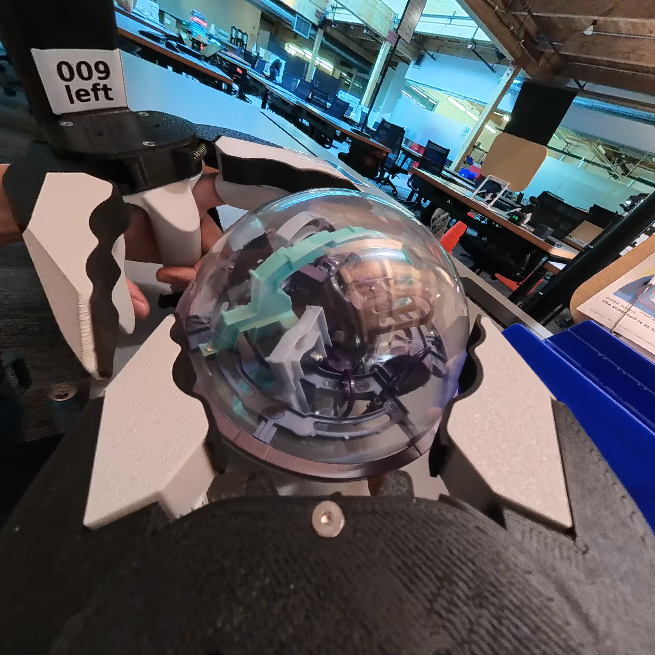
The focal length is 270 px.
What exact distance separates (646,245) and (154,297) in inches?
23.75

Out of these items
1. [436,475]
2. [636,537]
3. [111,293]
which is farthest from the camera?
[111,293]

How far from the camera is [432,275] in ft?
0.397

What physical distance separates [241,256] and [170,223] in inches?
2.60

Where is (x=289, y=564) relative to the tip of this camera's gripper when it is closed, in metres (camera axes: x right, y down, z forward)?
(-0.006, 0.053, -0.108)

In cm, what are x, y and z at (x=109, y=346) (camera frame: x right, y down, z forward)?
(-7.1, 0.6, 8.9)

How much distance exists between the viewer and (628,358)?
33.0 centimetres

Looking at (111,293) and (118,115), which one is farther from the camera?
(118,115)

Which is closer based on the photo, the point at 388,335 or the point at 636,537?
the point at 636,537

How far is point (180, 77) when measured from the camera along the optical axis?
1.156 metres

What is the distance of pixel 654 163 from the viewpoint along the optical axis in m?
4.699

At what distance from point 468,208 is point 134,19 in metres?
3.693

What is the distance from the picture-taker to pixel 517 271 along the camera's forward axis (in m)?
2.133

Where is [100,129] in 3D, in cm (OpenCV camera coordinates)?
(-11.8, -10.3, 14.3)

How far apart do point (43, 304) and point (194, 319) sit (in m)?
1.305

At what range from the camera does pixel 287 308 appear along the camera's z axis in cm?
11.2

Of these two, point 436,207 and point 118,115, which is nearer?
point 118,115

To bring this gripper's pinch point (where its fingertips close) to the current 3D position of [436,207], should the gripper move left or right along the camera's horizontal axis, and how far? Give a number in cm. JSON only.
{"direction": "right", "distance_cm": 94.5}

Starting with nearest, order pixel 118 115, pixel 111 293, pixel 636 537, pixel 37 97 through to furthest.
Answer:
pixel 636 537 → pixel 111 293 → pixel 37 97 → pixel 118 115

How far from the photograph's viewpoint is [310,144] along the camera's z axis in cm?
114.3

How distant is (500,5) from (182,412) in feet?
25.047

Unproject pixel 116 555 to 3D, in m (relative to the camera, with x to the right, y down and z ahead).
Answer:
(-0.037, 0.040, 0.048)

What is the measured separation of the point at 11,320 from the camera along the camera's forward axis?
0.907 meters

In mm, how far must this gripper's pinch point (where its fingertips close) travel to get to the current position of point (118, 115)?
160

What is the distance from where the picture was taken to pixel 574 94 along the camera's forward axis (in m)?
1.305

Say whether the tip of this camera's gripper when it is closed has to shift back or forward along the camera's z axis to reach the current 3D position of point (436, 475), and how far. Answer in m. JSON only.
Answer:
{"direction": "back", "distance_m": 0.074}

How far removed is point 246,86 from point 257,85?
179 millimetres
